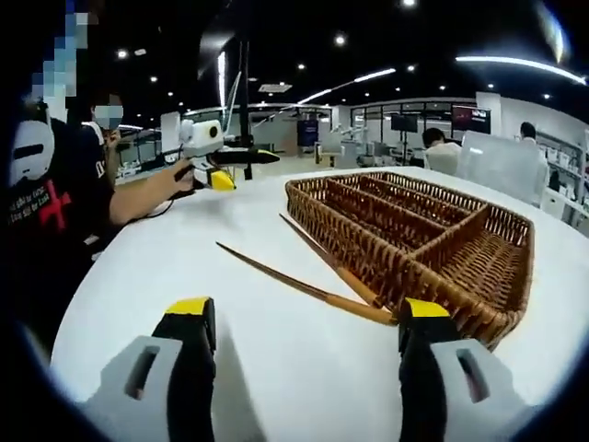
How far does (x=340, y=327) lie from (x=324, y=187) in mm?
271

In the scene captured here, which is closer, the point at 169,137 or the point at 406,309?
the point at 406,309

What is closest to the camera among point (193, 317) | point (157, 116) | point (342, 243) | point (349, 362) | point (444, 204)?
point (193, 317)

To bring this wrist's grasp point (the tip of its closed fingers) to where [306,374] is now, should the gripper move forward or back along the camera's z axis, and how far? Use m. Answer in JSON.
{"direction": "back", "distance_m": 0.034}

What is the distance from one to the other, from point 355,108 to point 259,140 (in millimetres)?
3268

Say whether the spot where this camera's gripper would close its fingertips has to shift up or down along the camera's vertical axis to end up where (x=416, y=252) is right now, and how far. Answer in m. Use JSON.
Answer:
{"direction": "up", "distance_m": 0.028}

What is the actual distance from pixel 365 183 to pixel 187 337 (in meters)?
0.381

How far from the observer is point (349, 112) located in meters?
5.625

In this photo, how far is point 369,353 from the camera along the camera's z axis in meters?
0.105

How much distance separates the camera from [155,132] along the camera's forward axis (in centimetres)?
426.0

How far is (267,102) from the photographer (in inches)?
210.78

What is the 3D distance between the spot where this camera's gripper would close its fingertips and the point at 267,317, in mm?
52

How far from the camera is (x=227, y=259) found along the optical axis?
21.5 centimetres

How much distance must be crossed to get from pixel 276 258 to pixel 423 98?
616.9 cm

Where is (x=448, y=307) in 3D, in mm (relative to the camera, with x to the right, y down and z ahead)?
(85, 55, 82)

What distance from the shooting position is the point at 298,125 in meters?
5.404

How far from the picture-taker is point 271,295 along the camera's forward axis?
0.542 feet

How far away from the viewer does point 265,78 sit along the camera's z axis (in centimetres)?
420.6

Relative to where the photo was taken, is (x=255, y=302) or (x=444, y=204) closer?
(x=255, y=302)

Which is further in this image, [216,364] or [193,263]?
[193,263]

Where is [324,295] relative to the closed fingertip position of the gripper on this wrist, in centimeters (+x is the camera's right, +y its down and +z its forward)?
(0.5, 1.4, 2.9)

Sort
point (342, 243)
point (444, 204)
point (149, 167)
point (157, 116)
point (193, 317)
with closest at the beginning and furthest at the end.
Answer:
point (193, 317) → point (342, 243) → point (444, 204) → point (149, 167) → point (157, 116)

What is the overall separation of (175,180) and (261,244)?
9.13 inches

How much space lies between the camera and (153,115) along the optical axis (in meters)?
4.018

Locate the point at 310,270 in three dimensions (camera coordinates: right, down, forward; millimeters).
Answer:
(6, 58, 197)

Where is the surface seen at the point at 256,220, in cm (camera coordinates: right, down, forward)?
(-8.0, 1.0, 31.5)

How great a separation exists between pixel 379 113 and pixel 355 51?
2705 mm
